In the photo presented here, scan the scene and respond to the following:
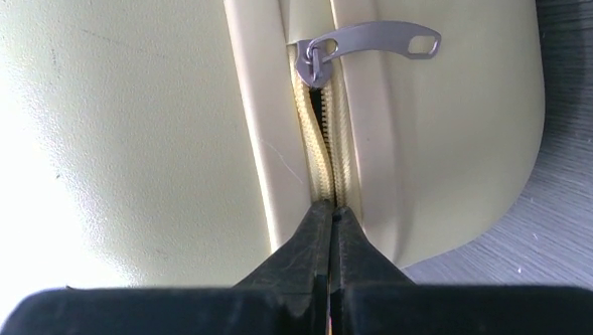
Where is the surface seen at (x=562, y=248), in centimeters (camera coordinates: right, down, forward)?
(13.8, 4.3, 21.3)

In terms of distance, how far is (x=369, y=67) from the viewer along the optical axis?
12.6 cm

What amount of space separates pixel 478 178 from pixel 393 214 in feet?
0.122

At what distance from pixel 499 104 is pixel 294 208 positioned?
79 mm

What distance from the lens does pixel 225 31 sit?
0.405 ft

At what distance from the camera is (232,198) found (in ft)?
0.438

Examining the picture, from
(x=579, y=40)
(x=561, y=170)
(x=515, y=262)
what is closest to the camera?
(x=579, y=40)

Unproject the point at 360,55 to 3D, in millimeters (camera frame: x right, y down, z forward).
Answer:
(19, -32, 125)

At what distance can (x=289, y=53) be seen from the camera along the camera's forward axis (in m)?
0.125

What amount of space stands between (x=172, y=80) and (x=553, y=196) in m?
0.191

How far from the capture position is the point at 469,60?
13.5cm

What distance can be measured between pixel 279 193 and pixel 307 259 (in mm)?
43

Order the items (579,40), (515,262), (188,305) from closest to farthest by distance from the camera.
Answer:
(188,305) < (579,40) < (515,262)

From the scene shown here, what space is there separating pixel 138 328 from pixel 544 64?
8.52 inches

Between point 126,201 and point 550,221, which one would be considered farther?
point 550,221

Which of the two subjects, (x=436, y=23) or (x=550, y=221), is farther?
(x=550, y=221)

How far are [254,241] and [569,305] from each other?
11.2 centimetres

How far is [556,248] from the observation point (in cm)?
21.8

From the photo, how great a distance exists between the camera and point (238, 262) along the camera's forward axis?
5.47 inches

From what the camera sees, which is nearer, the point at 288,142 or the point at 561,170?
the point at 288,142

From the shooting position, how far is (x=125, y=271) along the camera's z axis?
0.454 ft

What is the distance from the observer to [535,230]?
0.757 ft

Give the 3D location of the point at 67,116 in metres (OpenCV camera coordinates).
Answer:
(-0.062, -0.014, 0.125)
